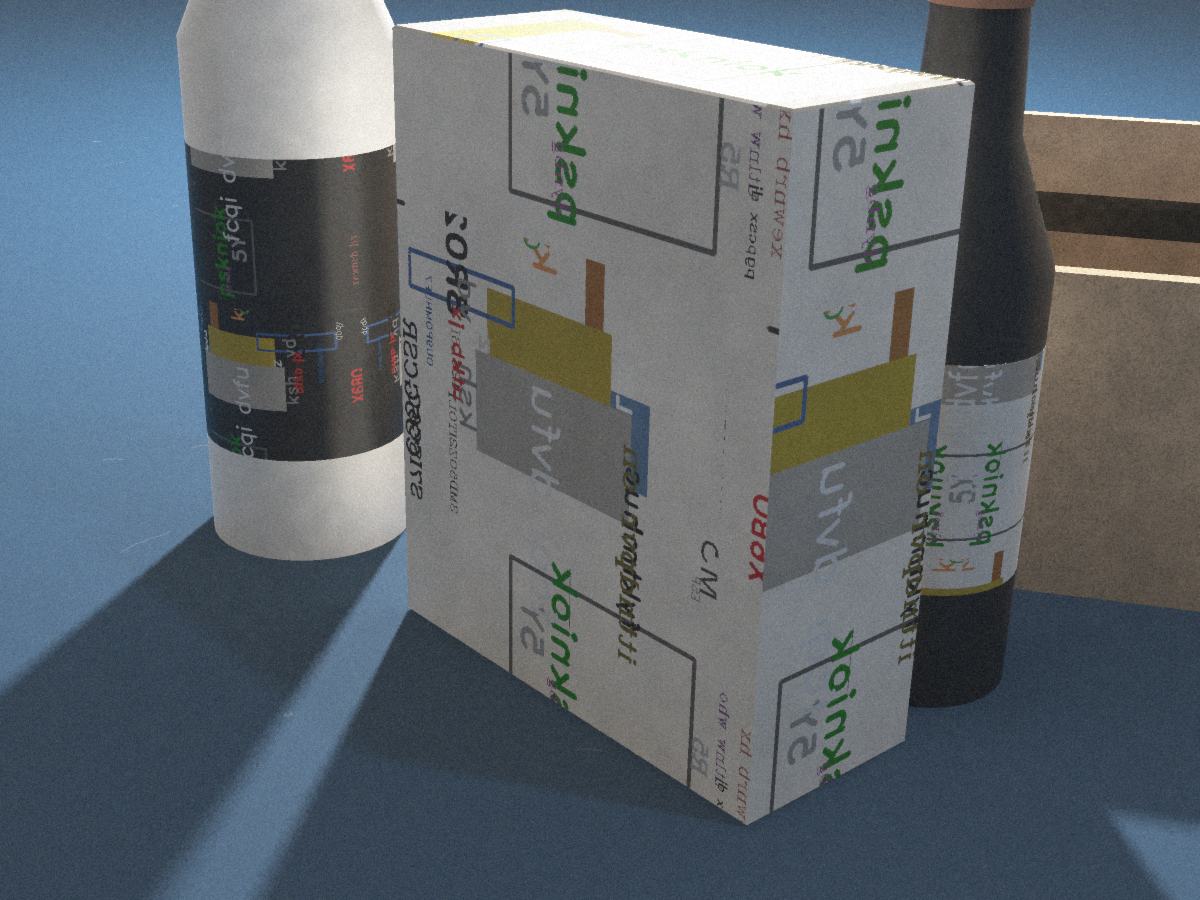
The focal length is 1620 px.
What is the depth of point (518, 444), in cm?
49.5
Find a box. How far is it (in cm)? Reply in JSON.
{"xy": [677, 379], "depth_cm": 43.2}
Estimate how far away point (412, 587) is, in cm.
56.4
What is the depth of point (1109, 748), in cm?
49.6
